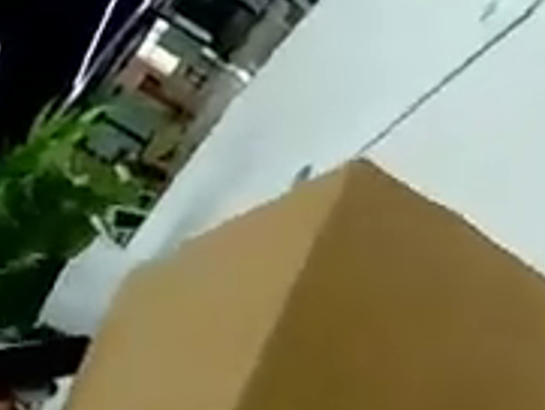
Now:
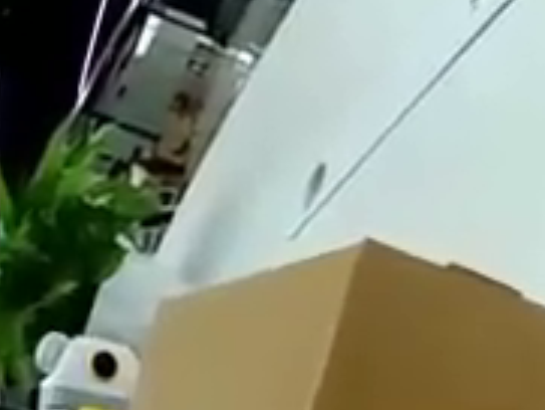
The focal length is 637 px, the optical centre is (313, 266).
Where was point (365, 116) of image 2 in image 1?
[359, 122]
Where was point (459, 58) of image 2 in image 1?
[462, 71]
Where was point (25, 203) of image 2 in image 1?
[5, 169]
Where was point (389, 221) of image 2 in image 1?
hidden
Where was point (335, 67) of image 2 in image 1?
[336, 77]
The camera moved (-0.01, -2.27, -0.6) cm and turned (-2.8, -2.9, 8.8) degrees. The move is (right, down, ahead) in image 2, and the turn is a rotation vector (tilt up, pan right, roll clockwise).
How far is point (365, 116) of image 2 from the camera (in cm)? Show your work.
Same point in image 1: (359, 122)
Lens distortion: small
With the camera's turn undone = (359, 122) rotated by (2.8, 2.9, -8.8) degrees = (367, 80)
Parallax in y = 80 − 116 = -36 px
Pixels from centre = 80 − 266 = -186 px
Depth = (focal length × move down − pixels from centre × move ahead) ÷ parallax = (637 × (-2.27) − (-186) × (-0.6)) ÷ (-36) = (-1445.99 − 111.6) ÷ (-36) = -1557.59 ÷ (-36) = 43.3 cm
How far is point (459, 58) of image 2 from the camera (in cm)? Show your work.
Same point in image 1: (462, 71)
Lens distortion: too large to triangulate
Depth ≈ 32.9 cm
